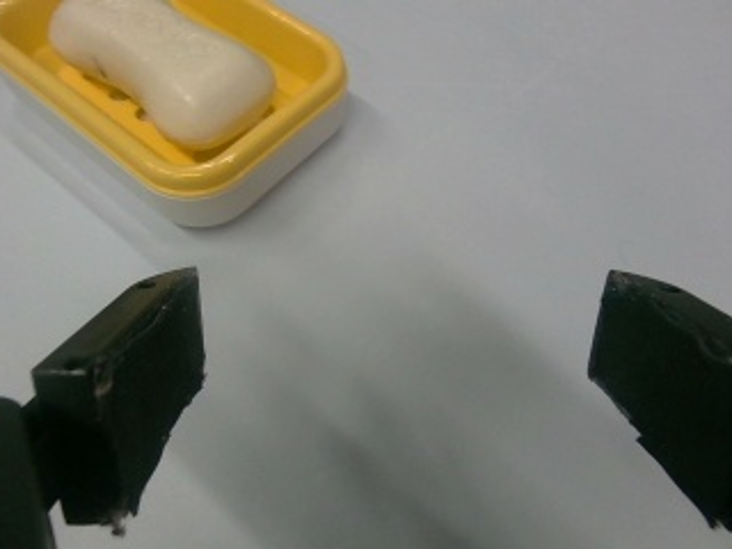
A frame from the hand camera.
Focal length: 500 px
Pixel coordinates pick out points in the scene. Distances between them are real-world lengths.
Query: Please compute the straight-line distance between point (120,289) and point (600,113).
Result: Around 234 mm.
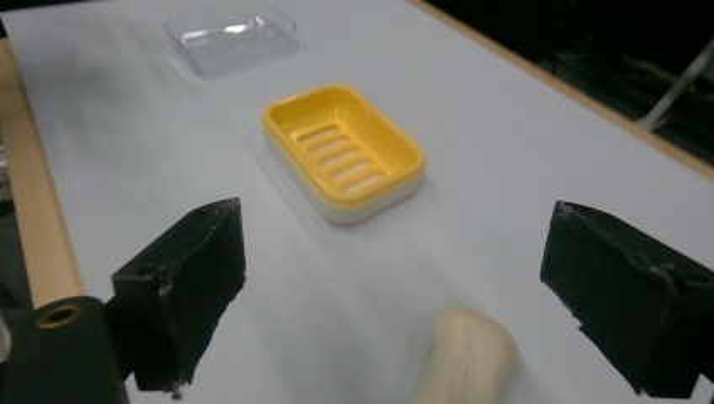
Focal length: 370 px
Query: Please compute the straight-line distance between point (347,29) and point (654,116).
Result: Around 1523 mm.
